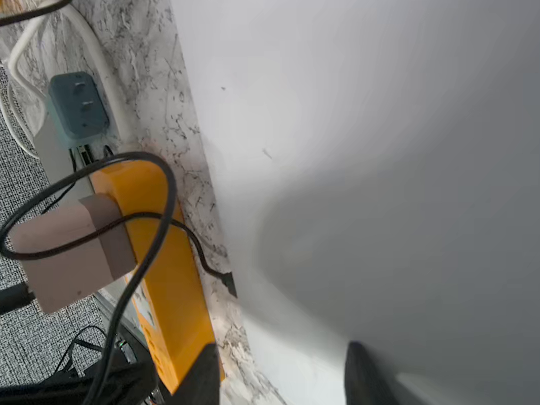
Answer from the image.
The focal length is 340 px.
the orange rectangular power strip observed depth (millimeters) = 204
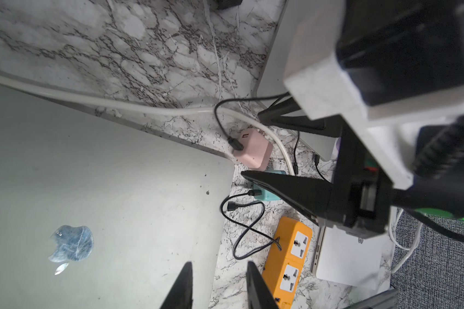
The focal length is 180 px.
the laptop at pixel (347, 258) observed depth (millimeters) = 400
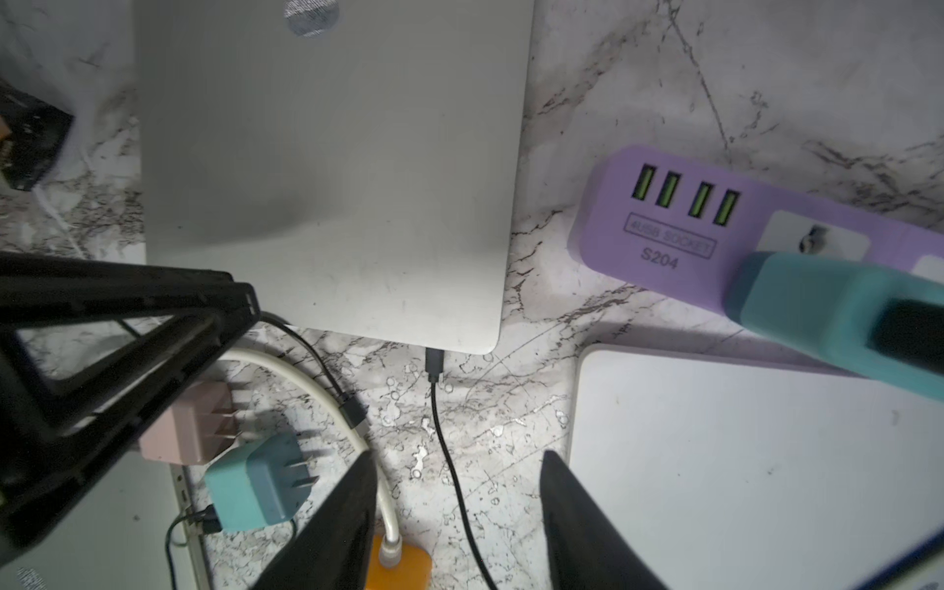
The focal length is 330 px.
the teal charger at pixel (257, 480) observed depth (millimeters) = 189
